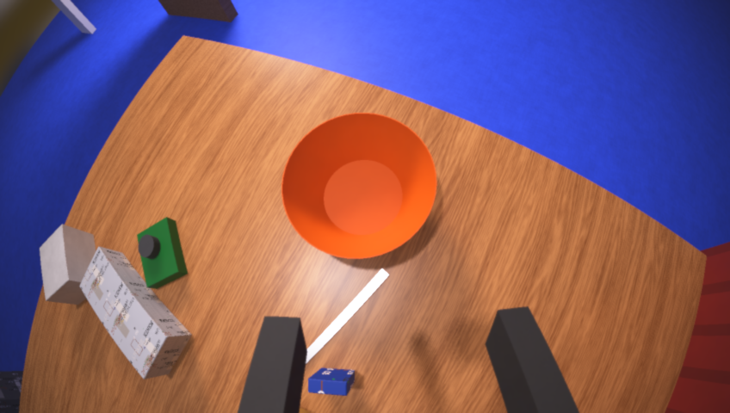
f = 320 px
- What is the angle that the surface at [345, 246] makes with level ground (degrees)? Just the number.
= 58
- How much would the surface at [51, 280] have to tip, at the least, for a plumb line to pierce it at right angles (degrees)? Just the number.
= 0
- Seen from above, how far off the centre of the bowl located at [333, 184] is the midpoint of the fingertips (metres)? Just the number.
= 0.121
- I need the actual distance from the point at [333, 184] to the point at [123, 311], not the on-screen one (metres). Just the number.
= 0.285
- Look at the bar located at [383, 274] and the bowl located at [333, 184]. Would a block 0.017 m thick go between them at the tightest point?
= Yes
